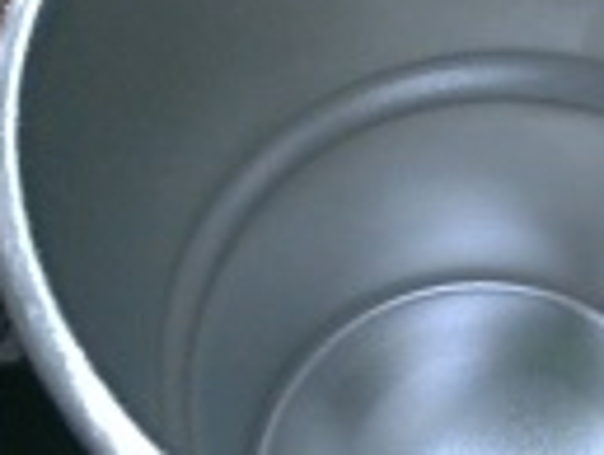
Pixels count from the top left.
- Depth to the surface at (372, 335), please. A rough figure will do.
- Approximately 13 cm
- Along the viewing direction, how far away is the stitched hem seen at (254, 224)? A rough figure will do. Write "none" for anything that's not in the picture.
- none
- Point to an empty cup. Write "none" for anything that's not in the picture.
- (522, 433)
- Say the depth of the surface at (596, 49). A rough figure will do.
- Approximately 10 cm
